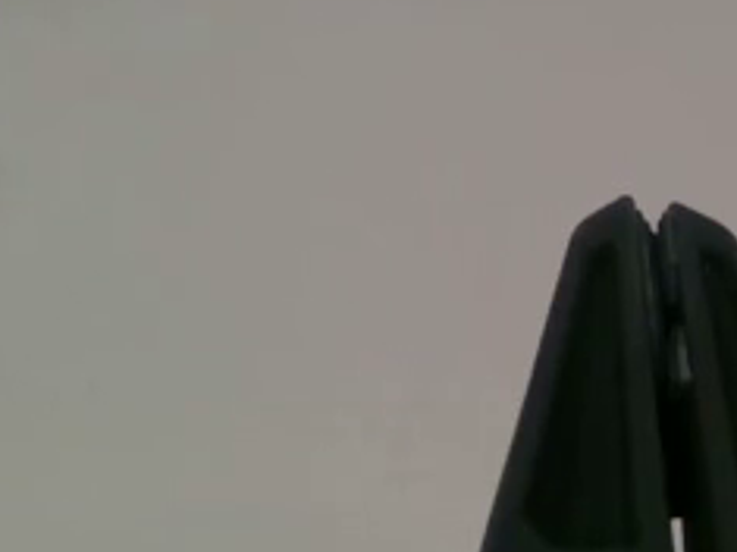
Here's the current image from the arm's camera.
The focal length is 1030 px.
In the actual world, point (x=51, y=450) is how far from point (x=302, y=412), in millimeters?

Close to 93 mm.

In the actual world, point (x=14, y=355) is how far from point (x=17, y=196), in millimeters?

Close to 112 mm.

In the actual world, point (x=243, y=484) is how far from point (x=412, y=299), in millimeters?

Close to 106 mm.

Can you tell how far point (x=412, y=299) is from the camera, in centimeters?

About 44.0 cm from the camera.

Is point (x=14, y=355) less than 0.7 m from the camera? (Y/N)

Y

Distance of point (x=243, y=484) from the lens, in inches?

Its depth is about 15.1 in.

